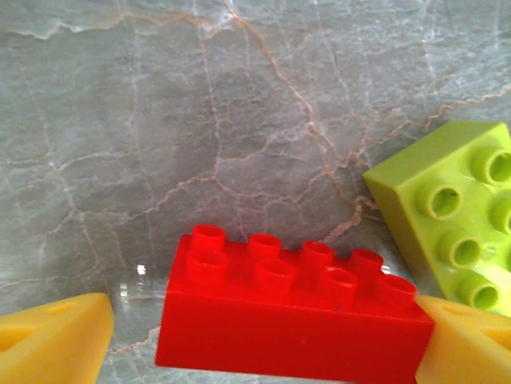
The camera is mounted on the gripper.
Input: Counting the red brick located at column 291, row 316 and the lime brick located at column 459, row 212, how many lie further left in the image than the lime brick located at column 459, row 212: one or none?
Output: one
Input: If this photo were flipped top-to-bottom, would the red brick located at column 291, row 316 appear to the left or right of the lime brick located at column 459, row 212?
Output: left
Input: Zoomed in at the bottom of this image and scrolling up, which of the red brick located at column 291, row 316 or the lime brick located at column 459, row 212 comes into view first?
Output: the red brick
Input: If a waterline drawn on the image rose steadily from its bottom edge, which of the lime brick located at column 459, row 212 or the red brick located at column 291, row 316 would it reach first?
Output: the red brick
